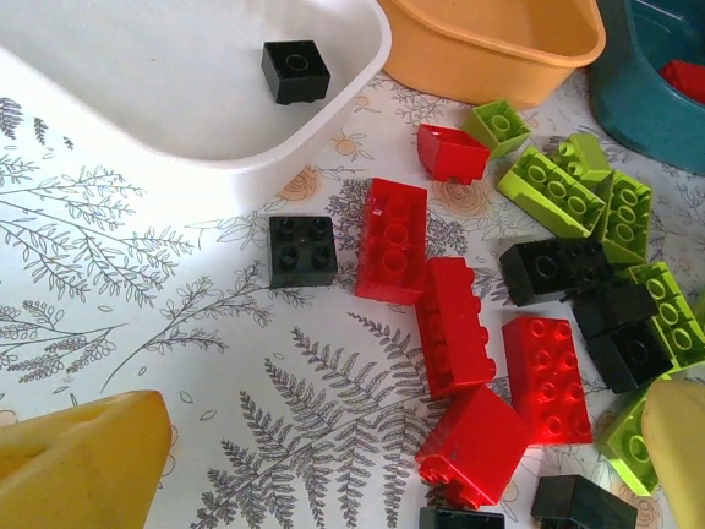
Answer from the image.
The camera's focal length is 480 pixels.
Input: The gripper tips — how far from the long lime-green plastic brick located at (536, 185)?
A: 5.7 cm
B: 48.0 cm
C: 11.7 cm
D: 23.7 cm
Output: D
Input: Report the distance the black square lego located at (298, 76) lies ahead of the fingertips along the gripper's heading.
A: 12.6 cm
B: 21.9 cm
Output: B
Input: alignment move for the black square lego located at (298, 76)?
A: right 5.9 cm, up 3.5 cm
B: right 5.9 cm, down 3.5 cm
C: left 5.9 cm, down 3.5 cm
D: left 5.9 cm, up 3.5 cm
Output: D
